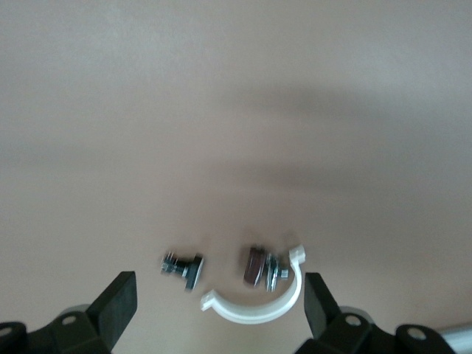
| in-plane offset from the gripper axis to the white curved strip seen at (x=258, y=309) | Right: 1.8 inches, down: 8.0 inches |
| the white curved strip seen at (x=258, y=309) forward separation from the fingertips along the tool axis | 13.2 inches |
